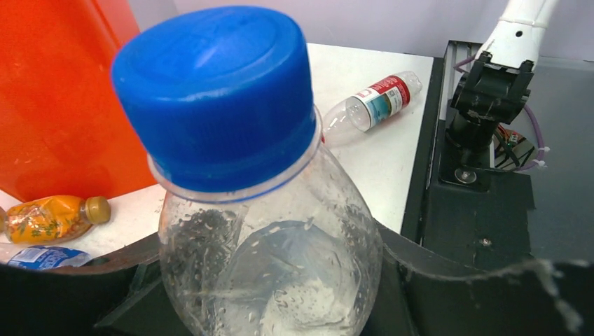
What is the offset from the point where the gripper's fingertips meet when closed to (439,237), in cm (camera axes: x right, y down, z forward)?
(19.5, 7.0, 24.8)

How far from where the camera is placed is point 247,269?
69 mm

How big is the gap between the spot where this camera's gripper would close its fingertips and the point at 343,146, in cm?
38.2

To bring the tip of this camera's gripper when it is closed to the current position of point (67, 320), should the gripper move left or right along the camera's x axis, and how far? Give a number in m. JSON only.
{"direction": "left", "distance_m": 0.034}

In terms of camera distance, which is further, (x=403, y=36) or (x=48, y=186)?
(x=403, y=36)

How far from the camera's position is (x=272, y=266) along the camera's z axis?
2.70 inches

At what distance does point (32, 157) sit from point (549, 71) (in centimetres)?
88.7

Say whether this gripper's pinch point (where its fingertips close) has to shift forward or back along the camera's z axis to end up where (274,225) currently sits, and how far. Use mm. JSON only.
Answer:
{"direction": "back", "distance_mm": 81}

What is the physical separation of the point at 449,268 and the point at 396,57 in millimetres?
681

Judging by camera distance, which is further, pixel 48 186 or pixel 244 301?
pixel 48 186

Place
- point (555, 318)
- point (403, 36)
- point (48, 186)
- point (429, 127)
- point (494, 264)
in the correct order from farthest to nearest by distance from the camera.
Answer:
point (403, 36) > point (429, 127) > point (48, 186) > point (494, 264) > point (555, 318)

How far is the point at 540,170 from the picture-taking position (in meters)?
0.451

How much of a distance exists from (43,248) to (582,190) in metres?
0.733

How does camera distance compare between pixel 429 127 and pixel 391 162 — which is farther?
pixel 429 127

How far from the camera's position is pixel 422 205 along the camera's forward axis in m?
0.438

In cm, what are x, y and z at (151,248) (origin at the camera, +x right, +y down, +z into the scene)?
(-4.1, 2.2, 8.5)

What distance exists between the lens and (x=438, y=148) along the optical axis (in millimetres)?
491

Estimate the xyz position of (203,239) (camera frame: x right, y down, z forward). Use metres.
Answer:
(-0.021, 0.016, 0.070)

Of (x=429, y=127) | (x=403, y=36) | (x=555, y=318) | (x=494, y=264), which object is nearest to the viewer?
(x=555, y=318)

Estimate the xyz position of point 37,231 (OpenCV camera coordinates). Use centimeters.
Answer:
(-35.6, 8.2, 41.4)

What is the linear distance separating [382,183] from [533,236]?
0.201m

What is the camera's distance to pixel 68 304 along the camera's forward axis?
50mm

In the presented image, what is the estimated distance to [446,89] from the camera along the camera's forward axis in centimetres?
58.2

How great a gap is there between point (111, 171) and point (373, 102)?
0.420 m

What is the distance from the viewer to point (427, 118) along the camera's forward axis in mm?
539

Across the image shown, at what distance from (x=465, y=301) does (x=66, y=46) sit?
1.305 feet

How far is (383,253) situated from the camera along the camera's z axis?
0.088 meters
